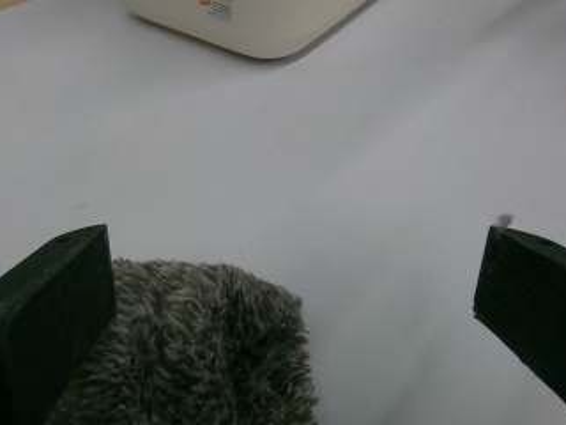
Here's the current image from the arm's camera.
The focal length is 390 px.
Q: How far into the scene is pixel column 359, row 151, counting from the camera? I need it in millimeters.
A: I'd say 205 millimeters.
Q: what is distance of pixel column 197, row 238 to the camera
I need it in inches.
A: Close to 6.7 inches.
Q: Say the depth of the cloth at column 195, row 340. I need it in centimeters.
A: About 9.6 centimeters from the camera.
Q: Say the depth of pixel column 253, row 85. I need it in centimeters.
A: Depth: 24.3 centimeters.
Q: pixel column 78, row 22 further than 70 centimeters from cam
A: No.
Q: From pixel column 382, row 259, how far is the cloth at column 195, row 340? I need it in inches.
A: Roughly 3.7 inches.
